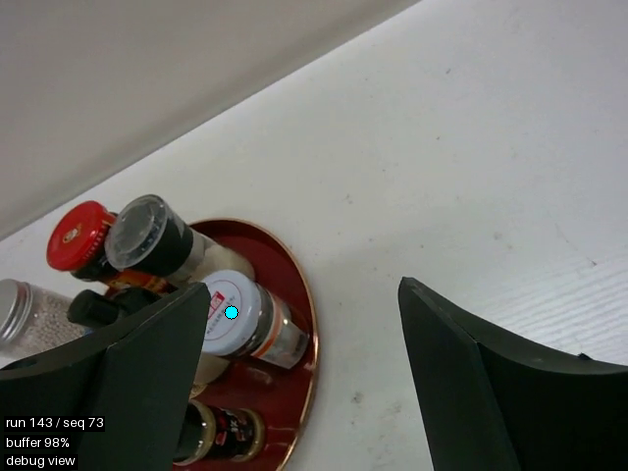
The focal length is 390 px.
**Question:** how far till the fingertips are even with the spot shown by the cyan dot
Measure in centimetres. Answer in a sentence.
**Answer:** I'd say 5.2 cm.

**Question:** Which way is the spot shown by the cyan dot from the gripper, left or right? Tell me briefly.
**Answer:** Left, that's it.

